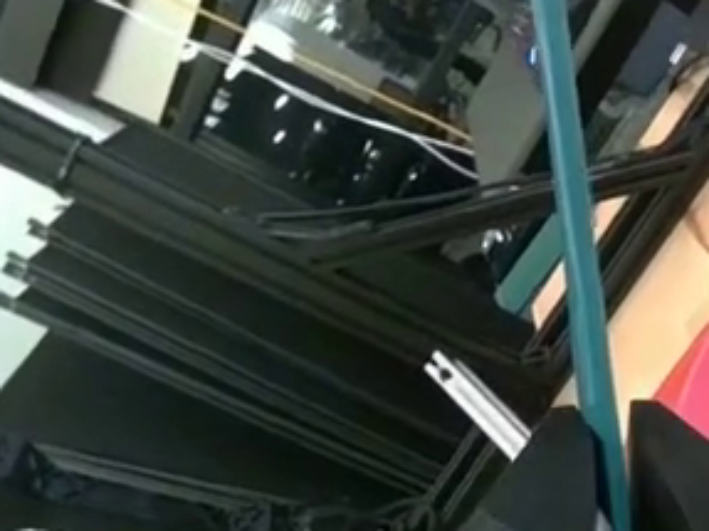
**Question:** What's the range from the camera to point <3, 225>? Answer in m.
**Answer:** Approx. 3.11 metres

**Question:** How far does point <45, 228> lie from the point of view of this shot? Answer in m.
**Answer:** Approx. 2.73 metres

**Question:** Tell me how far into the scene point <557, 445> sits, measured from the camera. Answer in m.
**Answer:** Approx. 0.09 metres

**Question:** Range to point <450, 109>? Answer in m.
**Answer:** Approx. 3.52 metres

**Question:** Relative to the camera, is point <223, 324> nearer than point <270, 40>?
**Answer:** Yep

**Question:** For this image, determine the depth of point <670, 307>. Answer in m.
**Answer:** Approx. 0.53 metres

